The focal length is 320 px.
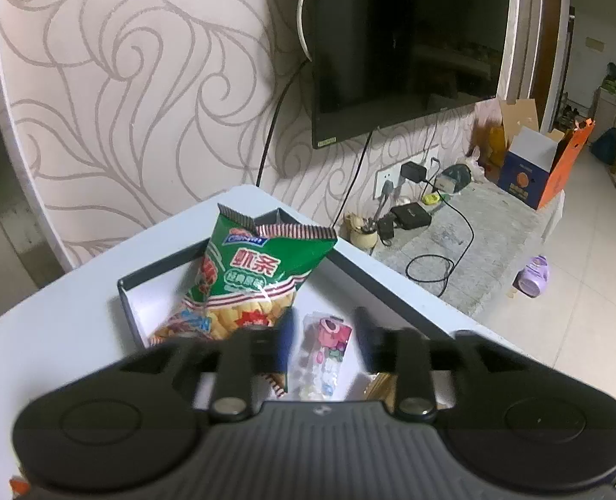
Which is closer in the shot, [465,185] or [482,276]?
[482,276]

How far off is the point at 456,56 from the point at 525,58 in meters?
0.893

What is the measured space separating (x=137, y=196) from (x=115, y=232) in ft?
0.227

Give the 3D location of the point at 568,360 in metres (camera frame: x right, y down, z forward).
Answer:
(1.168, 0.520, 1.016)

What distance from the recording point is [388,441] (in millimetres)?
51

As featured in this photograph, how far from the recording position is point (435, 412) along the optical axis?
57 millimetres

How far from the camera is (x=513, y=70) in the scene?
1.141 meters

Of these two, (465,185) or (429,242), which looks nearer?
(429,242)

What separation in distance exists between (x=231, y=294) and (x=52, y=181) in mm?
354

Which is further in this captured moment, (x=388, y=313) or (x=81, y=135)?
(x=81, y=135)

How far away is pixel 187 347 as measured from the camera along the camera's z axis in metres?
0.085

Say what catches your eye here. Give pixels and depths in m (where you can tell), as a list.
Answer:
- green chip bag (250,282): 0.200 m
- clear candy pack (323,355)

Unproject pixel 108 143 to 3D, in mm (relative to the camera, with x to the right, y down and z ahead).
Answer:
(-281, -145, 364)

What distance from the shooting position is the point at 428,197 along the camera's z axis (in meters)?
1.018

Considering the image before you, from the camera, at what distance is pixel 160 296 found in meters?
0.256

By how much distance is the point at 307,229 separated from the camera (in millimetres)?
246

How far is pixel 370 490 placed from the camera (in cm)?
4.0

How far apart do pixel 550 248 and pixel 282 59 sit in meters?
1.908
